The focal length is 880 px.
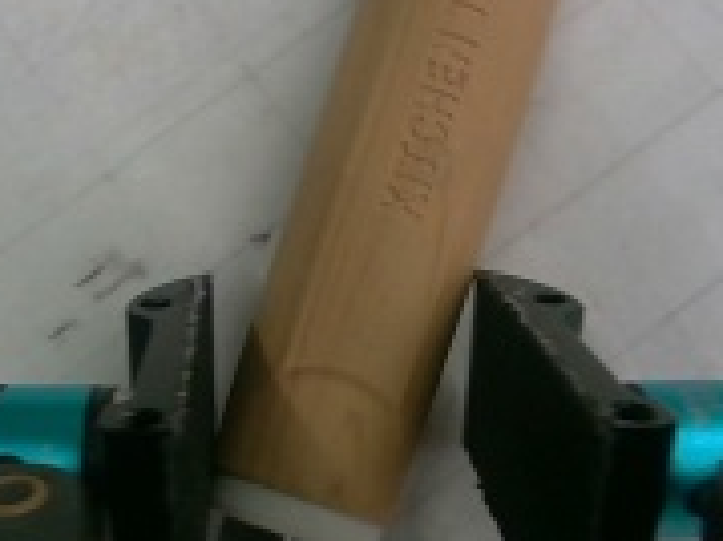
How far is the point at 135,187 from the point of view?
0.379 feet

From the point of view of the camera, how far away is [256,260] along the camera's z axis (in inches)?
4.48

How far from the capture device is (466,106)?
0.308 feet

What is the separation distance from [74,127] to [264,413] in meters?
0.055

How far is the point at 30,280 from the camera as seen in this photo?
112 mm

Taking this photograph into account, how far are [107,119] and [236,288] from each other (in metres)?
0.030

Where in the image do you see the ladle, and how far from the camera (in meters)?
[409, 175], 0.090 meters

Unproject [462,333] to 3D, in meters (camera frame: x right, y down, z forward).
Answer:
(0.012, 0.008, 0.111)

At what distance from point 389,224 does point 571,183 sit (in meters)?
0.038

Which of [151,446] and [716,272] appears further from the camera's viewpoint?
[716,272]

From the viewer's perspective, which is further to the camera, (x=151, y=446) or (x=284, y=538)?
(x=284, y=538)

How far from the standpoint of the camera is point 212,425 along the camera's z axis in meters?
0.086

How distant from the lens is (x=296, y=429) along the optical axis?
0.277 ft

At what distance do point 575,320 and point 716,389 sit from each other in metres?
0.013

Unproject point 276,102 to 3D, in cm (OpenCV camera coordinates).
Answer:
(-1.2, -2.2, 11.8)

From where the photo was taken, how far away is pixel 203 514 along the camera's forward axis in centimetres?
8.0

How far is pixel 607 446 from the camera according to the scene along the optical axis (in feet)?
0.220

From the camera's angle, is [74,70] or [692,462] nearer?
[692,462]
